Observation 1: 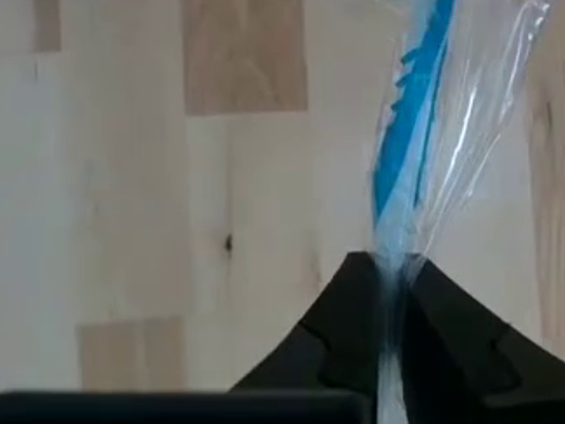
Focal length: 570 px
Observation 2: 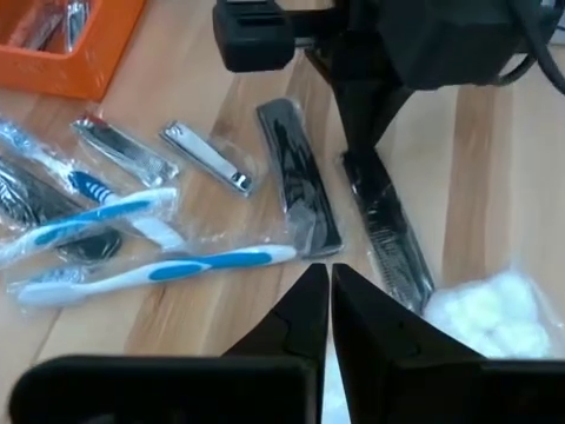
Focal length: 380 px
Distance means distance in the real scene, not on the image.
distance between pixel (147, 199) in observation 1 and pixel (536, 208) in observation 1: 6 in
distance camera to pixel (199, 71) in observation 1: 8 in
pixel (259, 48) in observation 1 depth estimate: 8 in
